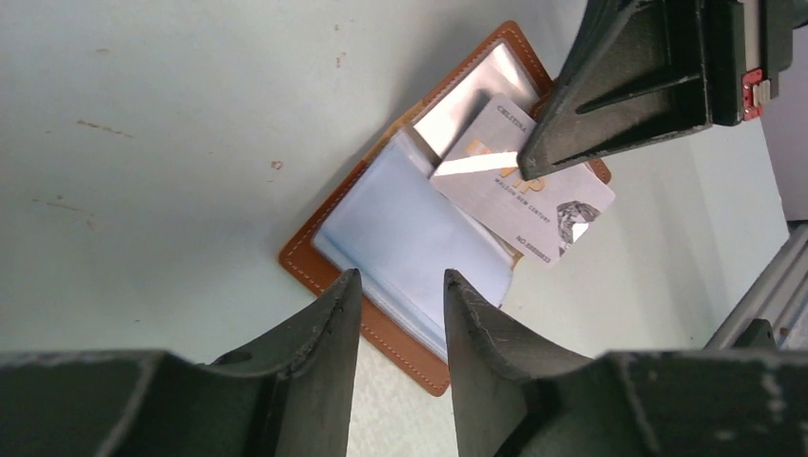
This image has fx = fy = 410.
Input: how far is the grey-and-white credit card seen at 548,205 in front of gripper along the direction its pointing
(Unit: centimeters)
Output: Approx. 5.9 cm
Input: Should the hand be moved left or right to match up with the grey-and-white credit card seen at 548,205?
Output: Right
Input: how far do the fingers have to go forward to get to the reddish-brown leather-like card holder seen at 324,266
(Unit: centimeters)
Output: Approx. 1.6 cm
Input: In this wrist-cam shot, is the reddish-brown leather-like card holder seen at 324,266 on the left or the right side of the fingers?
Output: Left
